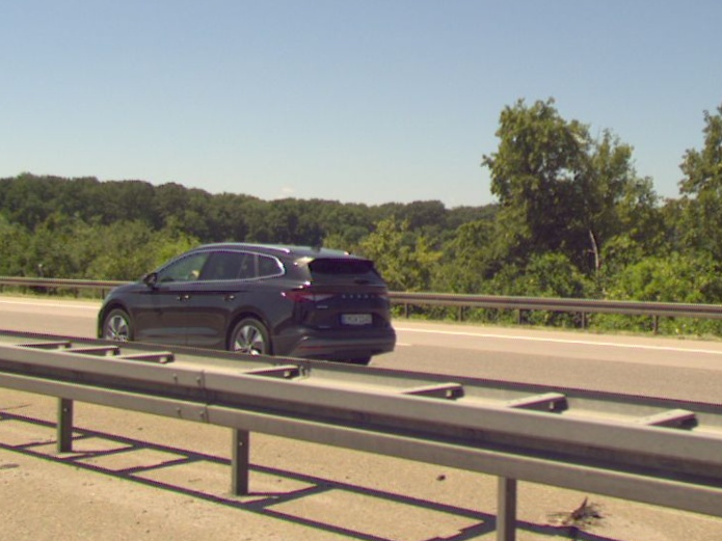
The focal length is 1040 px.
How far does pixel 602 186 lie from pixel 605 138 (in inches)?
60.8

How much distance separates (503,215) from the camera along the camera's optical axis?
35.6 m

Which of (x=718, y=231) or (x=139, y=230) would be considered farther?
(x=139, y=230)

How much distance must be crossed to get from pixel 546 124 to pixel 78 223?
79.1 feet

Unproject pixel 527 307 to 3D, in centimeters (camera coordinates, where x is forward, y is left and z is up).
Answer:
(1034, -169, -36)

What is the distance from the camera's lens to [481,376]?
10.0m

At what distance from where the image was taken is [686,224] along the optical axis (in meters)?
28.4

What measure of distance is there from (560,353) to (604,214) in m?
23.5

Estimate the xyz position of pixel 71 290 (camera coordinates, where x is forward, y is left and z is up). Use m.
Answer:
(41.95, 11.35, -0.71)

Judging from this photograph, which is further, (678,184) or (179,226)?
(179,226)

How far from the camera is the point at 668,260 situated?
28.8m

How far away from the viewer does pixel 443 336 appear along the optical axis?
10.3 m

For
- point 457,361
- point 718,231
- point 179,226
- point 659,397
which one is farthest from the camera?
point 179,226

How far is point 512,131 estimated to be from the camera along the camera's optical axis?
1269 inches

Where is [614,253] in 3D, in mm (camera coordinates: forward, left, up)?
(30373, -7593, 486)

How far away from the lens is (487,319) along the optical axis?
32.8 feet

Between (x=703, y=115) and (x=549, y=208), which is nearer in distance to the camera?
(x=703, y=115)

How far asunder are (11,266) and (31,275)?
120cm

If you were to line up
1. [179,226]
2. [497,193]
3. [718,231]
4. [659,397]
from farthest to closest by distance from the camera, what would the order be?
[179,226] → [497,193] → [718,231] → [659,397]

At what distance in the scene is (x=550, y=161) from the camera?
32.0 m

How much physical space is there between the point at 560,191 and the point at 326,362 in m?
21.5

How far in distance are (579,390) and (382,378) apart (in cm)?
263

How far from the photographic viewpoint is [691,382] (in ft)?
44.1
